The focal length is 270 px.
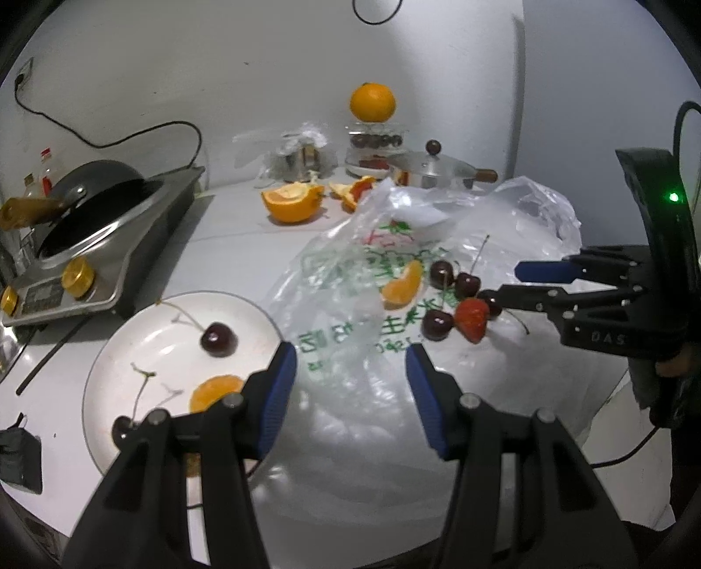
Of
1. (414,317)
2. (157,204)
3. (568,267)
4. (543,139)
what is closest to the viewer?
(568,267)

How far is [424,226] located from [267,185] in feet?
1.339

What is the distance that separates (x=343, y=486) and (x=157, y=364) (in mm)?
178

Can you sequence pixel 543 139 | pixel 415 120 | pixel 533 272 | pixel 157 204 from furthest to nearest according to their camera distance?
pixel 415 120, pixel 543 139, pixel 157 204, pixel 533 272

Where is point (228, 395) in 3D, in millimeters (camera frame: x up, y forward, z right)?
(-37, 77, -40)

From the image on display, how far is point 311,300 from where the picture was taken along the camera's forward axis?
23.6 centimetres

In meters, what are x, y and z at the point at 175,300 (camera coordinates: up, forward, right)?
(-0.016, 0.209, -0.159)

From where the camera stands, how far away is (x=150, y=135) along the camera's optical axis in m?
0.430

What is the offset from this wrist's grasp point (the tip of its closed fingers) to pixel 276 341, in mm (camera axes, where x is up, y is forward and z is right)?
(-6, 47, -50)

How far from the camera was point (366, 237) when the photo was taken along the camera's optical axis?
0.254 m

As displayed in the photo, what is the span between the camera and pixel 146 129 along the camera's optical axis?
405 millimetres

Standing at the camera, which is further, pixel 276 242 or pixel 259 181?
pixel 259 181

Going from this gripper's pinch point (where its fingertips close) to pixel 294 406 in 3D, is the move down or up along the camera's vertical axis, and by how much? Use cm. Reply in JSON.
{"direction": "down", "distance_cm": 5.1}

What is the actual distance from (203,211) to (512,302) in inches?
20.29

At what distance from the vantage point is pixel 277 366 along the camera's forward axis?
0.100 m

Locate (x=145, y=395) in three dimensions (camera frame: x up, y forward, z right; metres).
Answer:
(-0.091, 0.156, -0.164)

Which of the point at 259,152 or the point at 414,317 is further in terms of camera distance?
the point at 259,152

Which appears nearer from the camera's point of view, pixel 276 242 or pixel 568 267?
pixel 568 267

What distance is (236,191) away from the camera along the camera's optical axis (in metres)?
0.537

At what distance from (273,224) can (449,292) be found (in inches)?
10.71

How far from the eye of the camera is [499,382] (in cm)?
17.8

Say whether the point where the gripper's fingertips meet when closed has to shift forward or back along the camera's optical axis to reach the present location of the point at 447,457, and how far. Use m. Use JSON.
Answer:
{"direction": "back", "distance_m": 0.067}

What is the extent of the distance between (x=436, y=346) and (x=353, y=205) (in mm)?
253

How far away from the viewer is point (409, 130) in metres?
0.638

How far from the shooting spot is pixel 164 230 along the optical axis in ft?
1.066

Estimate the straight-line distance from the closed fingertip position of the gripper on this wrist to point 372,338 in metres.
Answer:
0.090

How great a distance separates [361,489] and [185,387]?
0.480 ft
